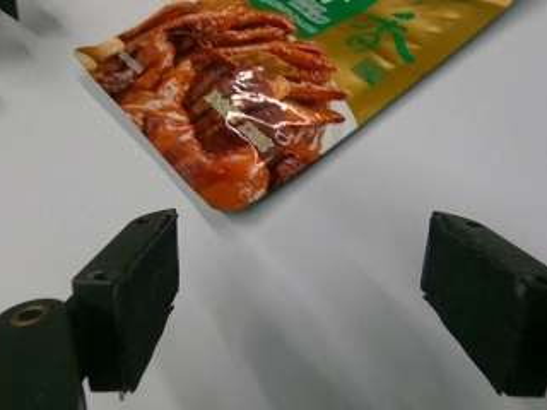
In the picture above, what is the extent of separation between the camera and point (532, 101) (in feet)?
0.55

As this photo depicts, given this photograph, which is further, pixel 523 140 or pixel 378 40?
pixel 378 40

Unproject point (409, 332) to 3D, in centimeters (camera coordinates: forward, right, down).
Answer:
(11.9, 4.3, 4.0)

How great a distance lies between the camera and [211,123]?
0.17 m

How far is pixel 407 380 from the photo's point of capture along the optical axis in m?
0.11

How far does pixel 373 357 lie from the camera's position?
11.5 cm

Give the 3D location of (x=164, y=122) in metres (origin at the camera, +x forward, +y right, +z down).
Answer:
(0.179, -0.053, -0.040)

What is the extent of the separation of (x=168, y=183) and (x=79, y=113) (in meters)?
0.09

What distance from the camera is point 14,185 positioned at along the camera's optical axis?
7.30 inches

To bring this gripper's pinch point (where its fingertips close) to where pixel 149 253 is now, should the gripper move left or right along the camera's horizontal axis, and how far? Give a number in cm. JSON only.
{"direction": "left", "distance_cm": 3.2}

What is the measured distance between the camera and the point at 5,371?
5.0 centimetres

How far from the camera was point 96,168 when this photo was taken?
0.601 feet

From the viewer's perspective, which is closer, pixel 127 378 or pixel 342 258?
pixel 127 378

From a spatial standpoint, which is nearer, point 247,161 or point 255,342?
point 255,342

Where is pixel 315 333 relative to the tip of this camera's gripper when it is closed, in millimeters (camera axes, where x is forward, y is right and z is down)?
(10, 8, 36)

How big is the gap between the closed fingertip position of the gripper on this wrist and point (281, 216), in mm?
38

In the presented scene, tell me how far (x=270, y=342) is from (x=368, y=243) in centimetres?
5.0

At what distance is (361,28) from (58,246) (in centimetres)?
18.1

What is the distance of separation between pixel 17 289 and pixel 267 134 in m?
0.12

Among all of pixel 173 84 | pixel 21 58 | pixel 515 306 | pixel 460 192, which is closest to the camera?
pixel 515 306

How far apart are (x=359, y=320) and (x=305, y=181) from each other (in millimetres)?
61

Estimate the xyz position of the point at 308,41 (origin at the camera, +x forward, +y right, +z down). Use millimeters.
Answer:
(189, 18, -83)

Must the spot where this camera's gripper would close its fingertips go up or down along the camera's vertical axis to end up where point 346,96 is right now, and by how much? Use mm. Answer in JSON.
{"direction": "up", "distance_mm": 57}

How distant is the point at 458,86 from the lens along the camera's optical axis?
178 millimetres

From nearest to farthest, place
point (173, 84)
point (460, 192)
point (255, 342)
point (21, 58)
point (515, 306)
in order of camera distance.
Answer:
point (515, 306) → point (255, 342) → point (460, 192) → point (173, 84) → point (21, 58)

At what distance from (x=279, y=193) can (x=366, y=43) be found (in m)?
0.10

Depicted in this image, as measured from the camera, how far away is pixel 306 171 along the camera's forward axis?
0.16m
